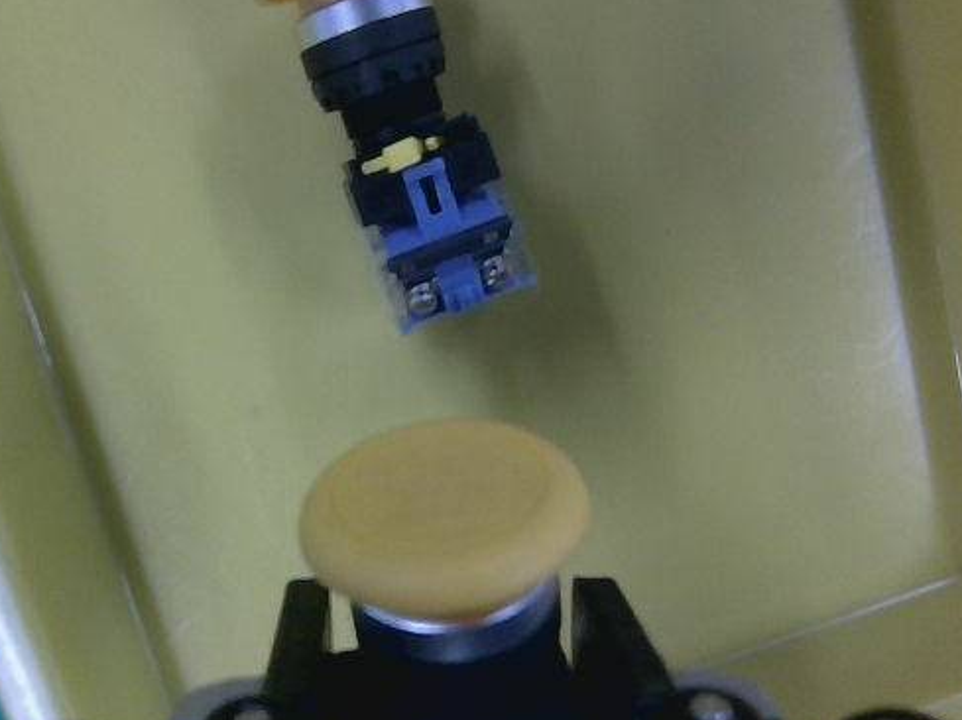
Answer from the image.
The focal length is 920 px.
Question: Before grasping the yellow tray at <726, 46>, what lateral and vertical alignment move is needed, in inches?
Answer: right: 2.7 in / up: 4.4 in

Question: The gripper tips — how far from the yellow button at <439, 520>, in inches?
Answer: 1.5 in

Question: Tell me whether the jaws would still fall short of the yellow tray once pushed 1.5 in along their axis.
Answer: yep

